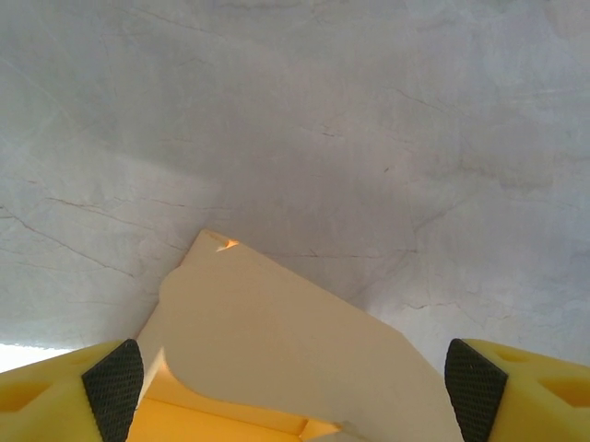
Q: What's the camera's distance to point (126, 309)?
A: about 192 millimeters
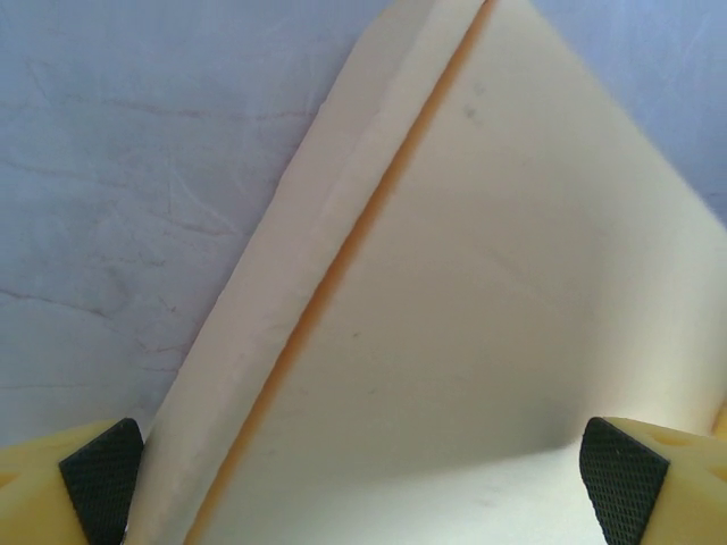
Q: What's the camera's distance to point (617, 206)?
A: about 84 millimeters
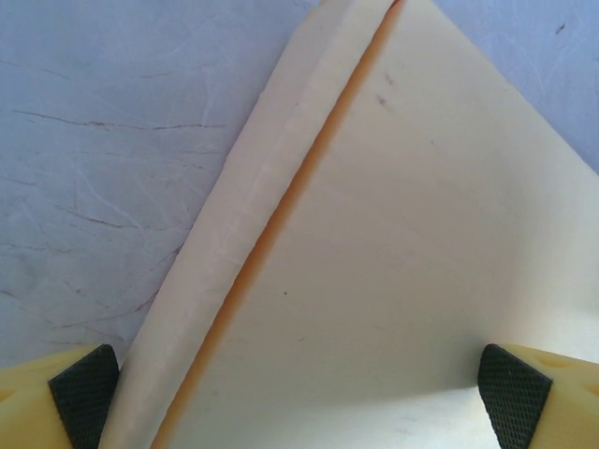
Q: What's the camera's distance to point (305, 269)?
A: about 68 millimeters
